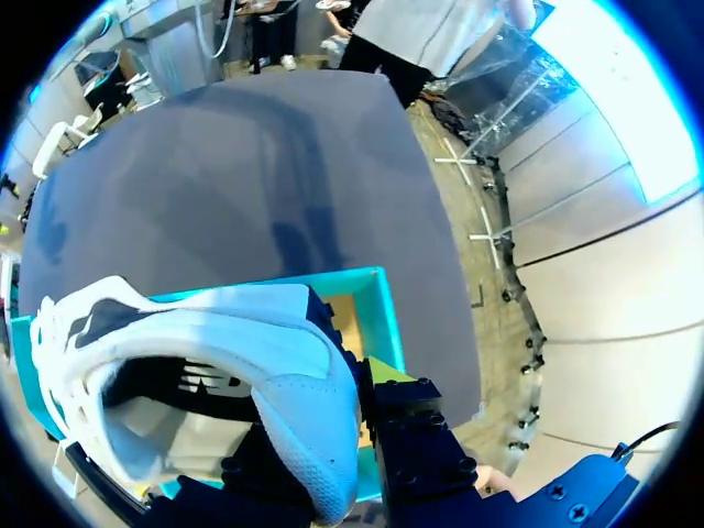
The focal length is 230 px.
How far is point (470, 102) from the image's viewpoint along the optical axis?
1440 mm

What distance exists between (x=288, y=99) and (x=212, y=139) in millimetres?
214

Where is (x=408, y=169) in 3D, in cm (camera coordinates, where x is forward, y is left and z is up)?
(47.1, -13.0, 22.0)

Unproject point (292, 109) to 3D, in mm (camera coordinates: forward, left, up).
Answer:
(452, 139, 385)

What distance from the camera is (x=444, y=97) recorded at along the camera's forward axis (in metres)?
1.654

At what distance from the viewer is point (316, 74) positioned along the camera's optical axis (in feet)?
1.651

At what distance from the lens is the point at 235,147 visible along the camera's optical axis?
0.402m

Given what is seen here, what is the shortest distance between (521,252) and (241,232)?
1.635 meters

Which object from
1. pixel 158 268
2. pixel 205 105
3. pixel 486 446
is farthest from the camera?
pixel 486 446

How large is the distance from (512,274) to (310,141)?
166.0cm

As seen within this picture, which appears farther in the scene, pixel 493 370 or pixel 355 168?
pixel 493 370

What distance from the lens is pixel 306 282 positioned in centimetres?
23.7

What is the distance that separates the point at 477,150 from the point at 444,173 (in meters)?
0.463

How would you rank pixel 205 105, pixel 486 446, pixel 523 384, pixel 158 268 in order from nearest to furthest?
pixel 158 268 → pixel 205 105 → pixel 486 446 → pixel 523 384

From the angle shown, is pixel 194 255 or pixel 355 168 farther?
pixel 355 168

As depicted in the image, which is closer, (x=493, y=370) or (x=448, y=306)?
(x=448, y=306)

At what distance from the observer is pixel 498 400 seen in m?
1.250

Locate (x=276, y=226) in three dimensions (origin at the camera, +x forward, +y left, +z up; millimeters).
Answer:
(385, 127, 75)

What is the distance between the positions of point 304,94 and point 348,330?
22.72 inches

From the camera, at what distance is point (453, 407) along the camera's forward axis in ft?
1.239

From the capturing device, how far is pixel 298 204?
0.402 metres

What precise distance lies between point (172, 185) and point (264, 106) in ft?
0.950

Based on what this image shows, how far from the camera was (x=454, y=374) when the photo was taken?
393mm
